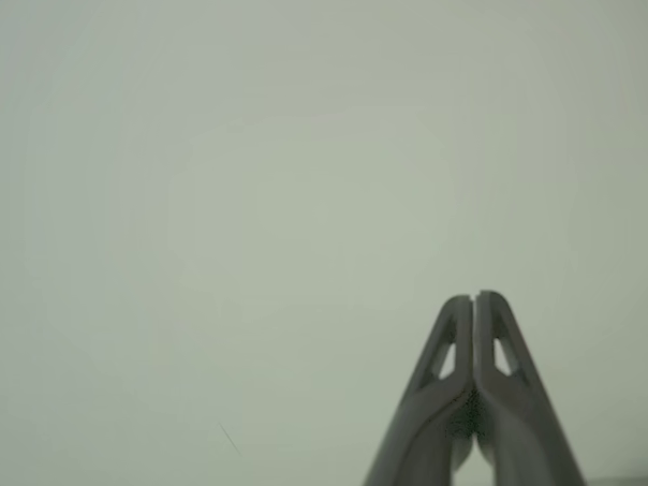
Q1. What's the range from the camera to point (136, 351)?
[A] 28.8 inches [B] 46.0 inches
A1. A

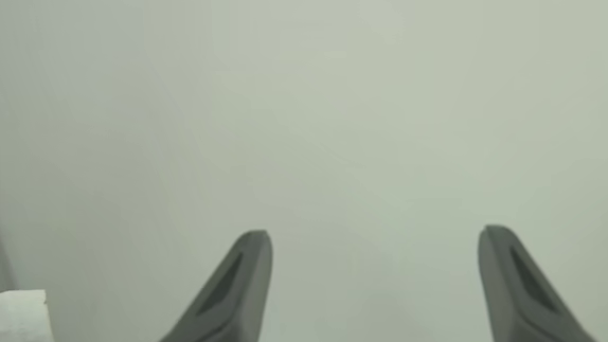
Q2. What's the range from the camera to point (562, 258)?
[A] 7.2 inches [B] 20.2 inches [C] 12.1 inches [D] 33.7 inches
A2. B

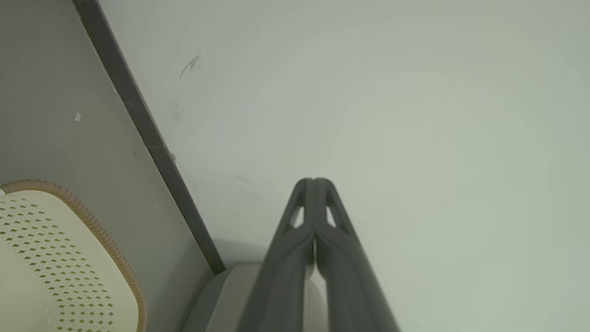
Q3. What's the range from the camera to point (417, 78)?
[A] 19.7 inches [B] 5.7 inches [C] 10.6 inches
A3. A

